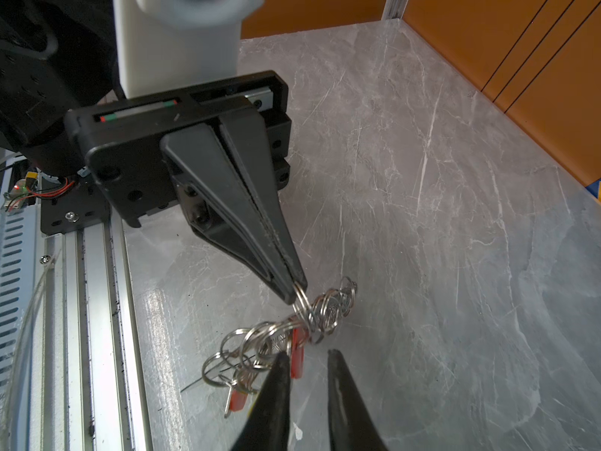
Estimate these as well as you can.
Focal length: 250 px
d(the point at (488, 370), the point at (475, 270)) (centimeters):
11.5
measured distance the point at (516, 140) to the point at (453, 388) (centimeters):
45.1
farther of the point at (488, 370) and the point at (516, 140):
point at (516, 140)
